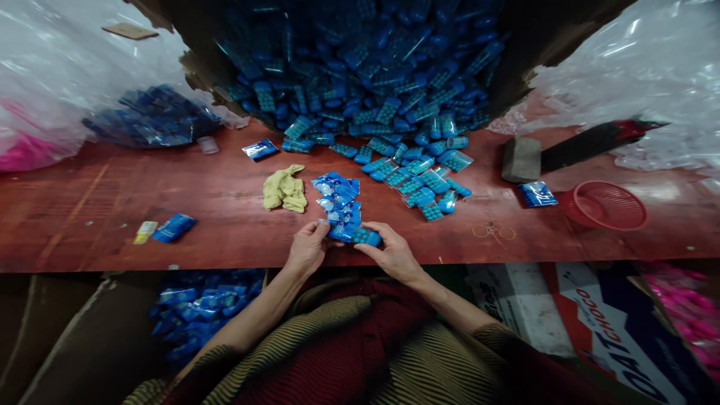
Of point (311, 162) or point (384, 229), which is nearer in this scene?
point (384, 229)

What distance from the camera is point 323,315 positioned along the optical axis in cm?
25.2

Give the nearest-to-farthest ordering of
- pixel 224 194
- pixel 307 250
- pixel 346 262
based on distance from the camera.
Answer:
1. pixel 307 250
2. pixel 346 262
3. pixel 224 194

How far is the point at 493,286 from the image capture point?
0.805m

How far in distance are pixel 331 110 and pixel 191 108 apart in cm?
32.4

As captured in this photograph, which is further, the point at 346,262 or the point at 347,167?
the point at 347,167

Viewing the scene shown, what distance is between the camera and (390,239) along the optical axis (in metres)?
0.257

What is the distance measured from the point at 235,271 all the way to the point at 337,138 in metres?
0.569

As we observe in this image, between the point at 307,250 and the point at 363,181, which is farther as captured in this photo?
the point at 363,181

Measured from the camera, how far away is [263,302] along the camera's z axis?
0.805 ft

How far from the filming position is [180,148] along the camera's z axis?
44.8cm

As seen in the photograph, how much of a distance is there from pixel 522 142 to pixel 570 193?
18.5cm

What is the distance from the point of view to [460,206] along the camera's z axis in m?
0.395

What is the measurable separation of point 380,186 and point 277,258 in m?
0.293

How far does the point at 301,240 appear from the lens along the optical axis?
0.927 ft

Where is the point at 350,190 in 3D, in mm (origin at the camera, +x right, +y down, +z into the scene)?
(-9, -39, 401)

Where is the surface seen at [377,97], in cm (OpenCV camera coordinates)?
(5.5, -33.3, 42.3)

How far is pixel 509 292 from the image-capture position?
2.379 feet

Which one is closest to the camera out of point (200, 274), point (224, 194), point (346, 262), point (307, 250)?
point (307, 250)

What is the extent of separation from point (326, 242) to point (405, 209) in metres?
0.192

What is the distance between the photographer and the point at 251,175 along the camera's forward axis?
41.9 cm

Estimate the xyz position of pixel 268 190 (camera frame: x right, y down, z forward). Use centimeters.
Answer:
(-18.3, -3.5, 37.7)

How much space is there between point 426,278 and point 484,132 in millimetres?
518
